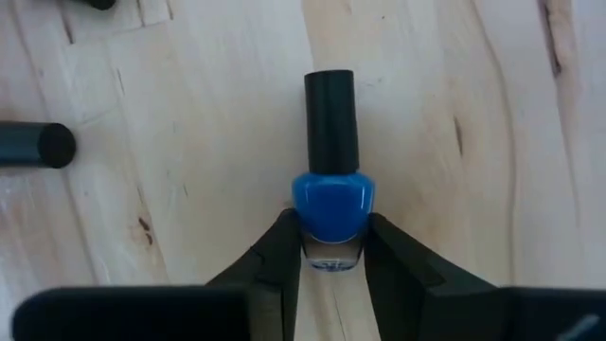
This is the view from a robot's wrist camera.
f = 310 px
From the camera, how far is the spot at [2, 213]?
102 mm
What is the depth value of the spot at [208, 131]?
97 mm
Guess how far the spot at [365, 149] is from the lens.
96 mm
